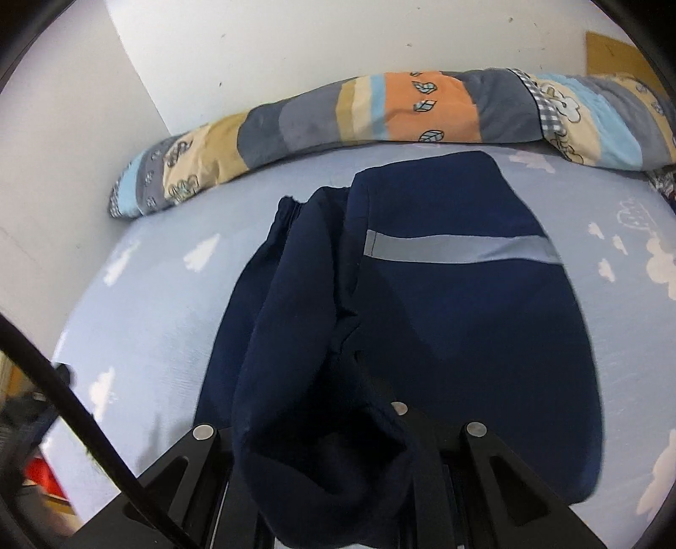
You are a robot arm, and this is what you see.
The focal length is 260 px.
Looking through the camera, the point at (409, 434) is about 6.1 cm away.
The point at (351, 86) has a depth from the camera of 44.0 cm.
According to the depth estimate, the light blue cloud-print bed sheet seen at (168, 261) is 40.4 cm from the camera.
